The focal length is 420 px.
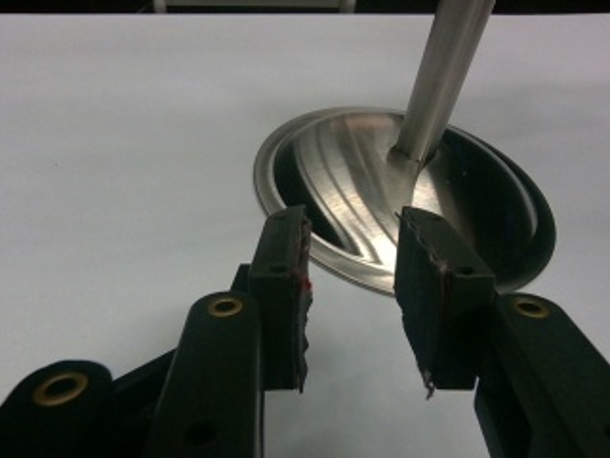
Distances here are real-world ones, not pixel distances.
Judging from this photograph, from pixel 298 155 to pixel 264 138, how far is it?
0.029 meters

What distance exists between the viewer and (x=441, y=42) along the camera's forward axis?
155mm

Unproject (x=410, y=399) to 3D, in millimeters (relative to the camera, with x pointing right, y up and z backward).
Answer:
(33, -53, -127)

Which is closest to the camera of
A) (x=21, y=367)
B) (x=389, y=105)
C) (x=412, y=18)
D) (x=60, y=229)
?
(x=21, y=367)

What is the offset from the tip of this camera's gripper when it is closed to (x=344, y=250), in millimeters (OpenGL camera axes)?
(3, -7, -52)

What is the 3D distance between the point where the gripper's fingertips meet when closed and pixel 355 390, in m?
0.050

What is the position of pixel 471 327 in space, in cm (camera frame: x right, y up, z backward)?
(3.1, -1.8, -7.6)

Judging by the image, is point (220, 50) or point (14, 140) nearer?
point (14, 140)

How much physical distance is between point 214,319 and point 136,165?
14.7cm

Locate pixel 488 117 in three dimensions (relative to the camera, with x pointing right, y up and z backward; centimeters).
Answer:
(12.4, 7.5, -27.4)

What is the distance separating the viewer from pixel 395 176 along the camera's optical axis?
19.0cm

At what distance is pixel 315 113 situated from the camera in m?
0.239

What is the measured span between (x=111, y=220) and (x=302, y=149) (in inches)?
3.67

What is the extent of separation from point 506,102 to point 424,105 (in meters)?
0.165

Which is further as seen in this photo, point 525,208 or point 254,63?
point 254,63

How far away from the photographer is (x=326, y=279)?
0.157 metres

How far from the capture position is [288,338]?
0.077 meters

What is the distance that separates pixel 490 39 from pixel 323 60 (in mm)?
201

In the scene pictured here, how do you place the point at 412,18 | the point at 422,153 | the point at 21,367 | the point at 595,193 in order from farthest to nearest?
1. the point at 412,18
2. the point at 595,193
3. the point at 422,153
4. the point at 21,367

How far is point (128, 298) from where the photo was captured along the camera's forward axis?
0.465 ft

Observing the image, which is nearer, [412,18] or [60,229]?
[60,229]

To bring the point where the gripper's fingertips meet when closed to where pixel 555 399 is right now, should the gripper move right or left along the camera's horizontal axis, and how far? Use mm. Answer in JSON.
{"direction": "right", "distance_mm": 20}

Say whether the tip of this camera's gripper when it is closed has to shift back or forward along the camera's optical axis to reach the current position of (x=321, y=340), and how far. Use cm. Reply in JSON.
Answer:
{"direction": "forward", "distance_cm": 2.7}

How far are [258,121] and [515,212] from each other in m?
0.143

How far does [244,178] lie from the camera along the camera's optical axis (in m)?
0.196

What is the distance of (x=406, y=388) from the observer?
12.9 cm

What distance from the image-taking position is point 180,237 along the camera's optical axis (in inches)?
6.47
